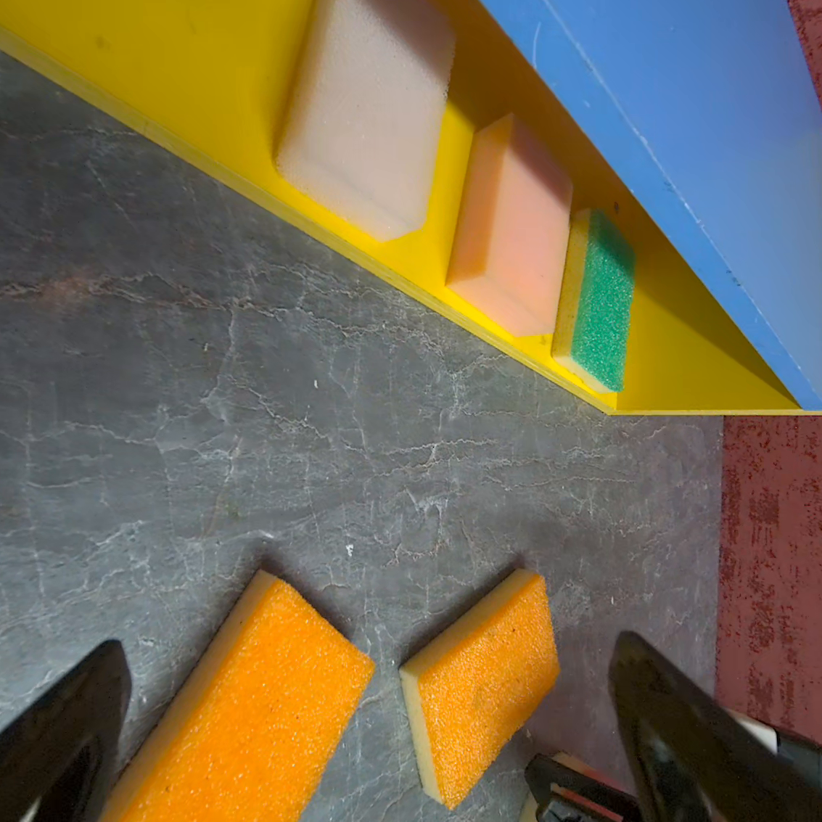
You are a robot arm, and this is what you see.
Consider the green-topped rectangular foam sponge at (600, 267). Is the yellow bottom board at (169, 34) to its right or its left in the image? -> left
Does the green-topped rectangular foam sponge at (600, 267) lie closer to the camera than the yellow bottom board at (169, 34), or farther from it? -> farther
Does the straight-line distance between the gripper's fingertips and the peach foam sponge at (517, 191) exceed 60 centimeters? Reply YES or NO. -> NO
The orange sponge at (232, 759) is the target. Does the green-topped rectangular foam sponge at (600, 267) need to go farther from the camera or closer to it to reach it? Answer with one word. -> closer
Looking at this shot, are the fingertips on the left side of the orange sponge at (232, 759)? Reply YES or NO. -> NO
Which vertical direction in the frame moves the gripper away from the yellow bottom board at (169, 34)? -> down
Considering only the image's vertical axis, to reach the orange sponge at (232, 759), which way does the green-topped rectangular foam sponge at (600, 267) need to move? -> down
